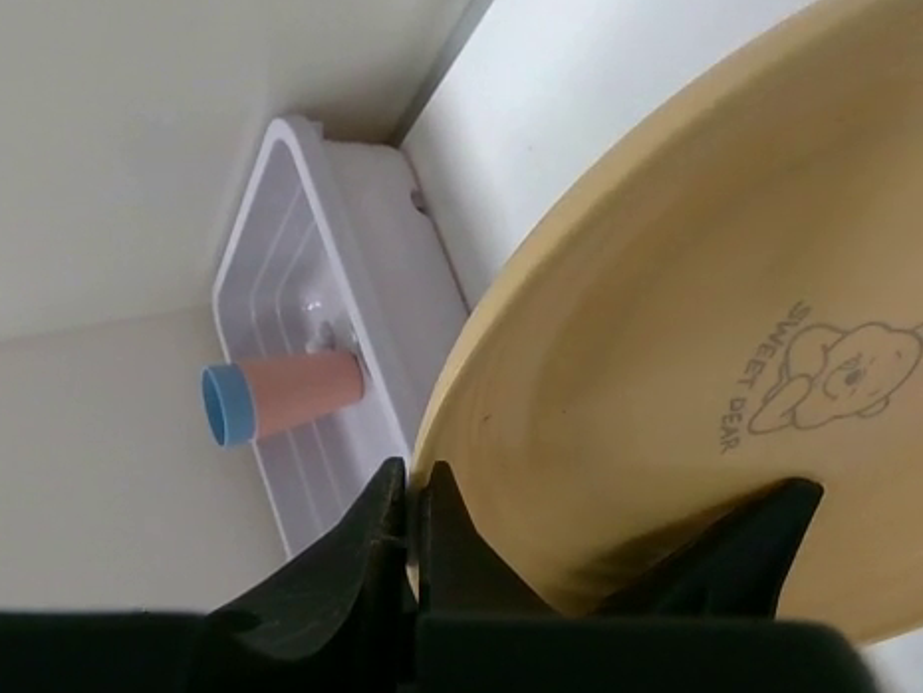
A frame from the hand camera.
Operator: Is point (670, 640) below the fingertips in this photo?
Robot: Yes.
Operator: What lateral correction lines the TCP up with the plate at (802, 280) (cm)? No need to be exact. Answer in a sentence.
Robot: Measured sideways from the fingers, the position of the plate at (802, 280) is 8 cm to the right.
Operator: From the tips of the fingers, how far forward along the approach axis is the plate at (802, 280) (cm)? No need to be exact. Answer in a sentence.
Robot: The fingertips would draw level with the plate at (802, 280) after a forward move of 3 cm.
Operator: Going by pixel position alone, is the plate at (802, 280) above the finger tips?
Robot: Yes.
